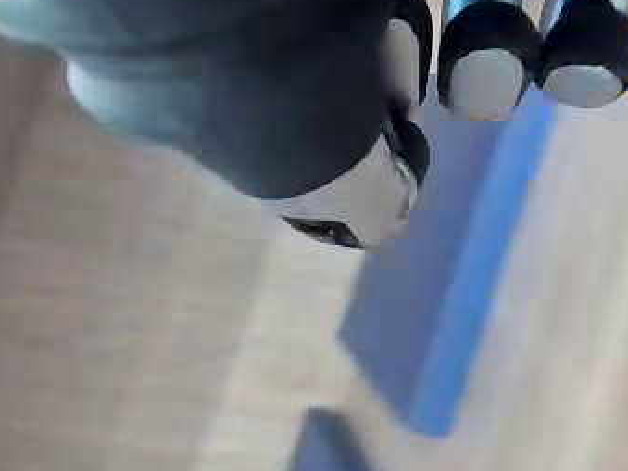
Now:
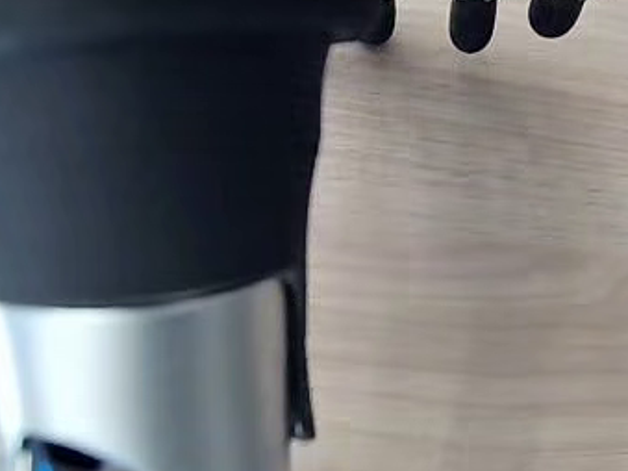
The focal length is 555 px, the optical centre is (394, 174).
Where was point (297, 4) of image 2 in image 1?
on the gripper
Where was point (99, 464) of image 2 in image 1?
on the gripper
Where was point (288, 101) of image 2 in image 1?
on the gripper
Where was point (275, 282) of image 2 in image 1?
on the gripper
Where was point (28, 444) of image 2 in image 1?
on the gripper
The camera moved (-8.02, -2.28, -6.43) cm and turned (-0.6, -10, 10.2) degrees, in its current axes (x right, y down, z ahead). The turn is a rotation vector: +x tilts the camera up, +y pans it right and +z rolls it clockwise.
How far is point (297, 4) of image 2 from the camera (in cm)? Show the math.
In image 1: it moves with the camera, so can't triangulate
Estimated depth ≈ 5.9 cm
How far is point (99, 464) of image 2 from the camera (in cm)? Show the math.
In image 1: it moves with the camera, so can't triangulate
Estimated depth ≈ 5.2 cm
